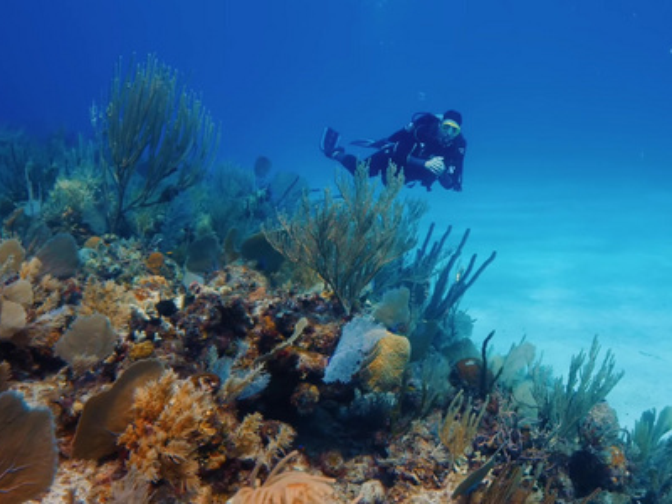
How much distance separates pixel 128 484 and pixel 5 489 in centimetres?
43

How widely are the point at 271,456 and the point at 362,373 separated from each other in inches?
33.9

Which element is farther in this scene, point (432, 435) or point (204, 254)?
point (204, 254)

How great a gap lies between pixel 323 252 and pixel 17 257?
2.43m

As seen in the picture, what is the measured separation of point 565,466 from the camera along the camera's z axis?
420cm

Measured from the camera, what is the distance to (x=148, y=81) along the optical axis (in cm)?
641

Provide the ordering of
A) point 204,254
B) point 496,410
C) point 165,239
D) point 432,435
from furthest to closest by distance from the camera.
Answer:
point 165,239, point 204,254, point 496,410, point 432,435

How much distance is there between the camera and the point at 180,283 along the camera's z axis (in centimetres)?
547

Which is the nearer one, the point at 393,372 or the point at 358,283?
the point at 393,372

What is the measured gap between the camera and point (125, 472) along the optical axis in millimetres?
2556

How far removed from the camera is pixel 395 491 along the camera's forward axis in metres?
3.31

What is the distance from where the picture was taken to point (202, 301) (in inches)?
151

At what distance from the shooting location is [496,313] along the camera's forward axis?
33.9 ft

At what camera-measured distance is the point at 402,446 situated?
3.64 m

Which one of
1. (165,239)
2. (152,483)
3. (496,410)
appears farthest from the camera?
(165,239)

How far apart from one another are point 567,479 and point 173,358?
322 centimetres

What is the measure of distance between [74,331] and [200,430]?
111 centimetres

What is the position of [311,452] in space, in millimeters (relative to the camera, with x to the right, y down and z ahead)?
(-150, 1330, 3441)

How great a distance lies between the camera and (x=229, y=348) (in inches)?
142

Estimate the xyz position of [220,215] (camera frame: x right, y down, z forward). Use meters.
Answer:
(-1.72, -0.55, 8.08)

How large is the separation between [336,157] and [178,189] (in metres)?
3.74

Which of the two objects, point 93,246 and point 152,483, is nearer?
point 152,483

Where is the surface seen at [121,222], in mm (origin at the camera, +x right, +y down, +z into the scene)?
(-2798, -390, 7159)
